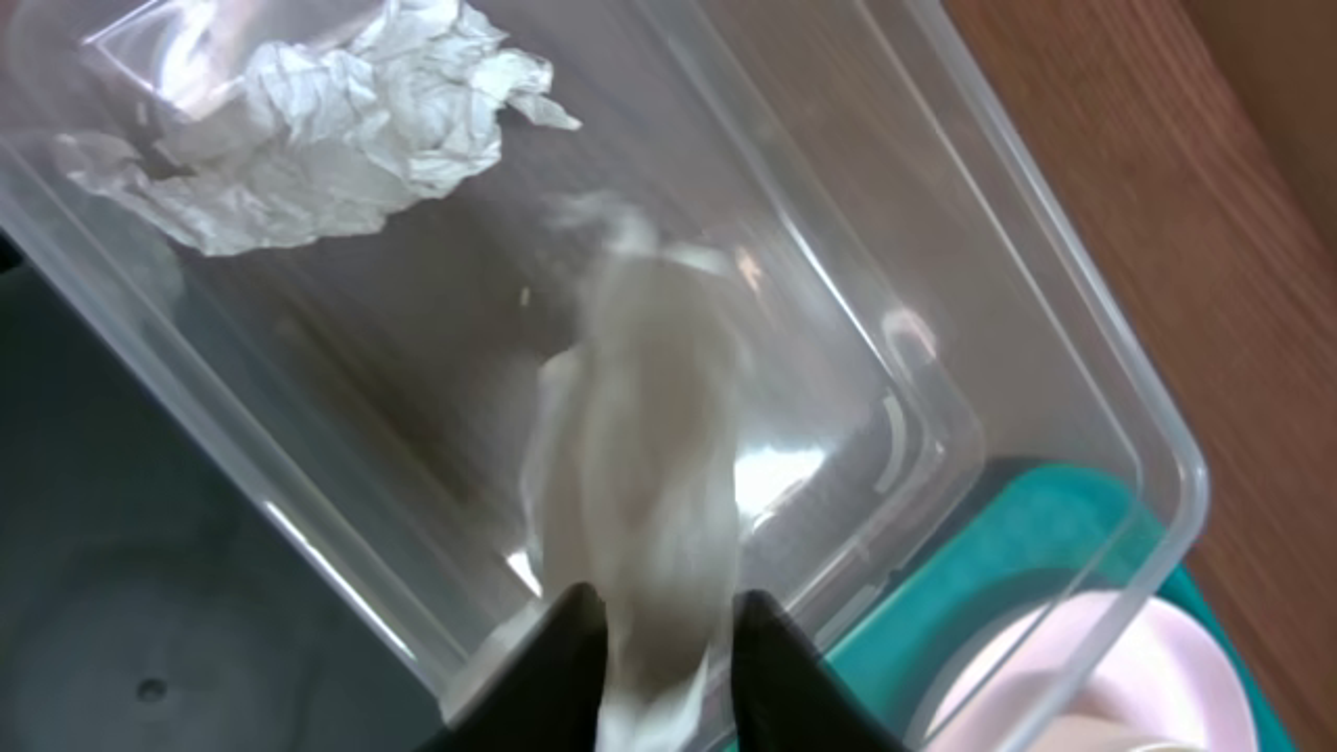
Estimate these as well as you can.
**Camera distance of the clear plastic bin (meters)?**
around 0.284 m

